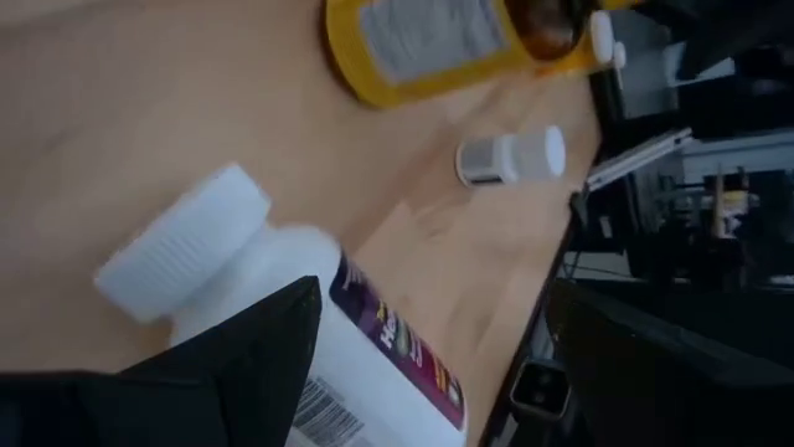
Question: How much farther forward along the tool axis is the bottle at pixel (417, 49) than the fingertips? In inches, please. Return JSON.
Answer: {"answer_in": 3.7}

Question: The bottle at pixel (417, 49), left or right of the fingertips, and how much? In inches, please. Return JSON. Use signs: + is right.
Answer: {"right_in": -0.1}

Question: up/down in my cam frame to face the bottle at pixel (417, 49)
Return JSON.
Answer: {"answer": "up"}

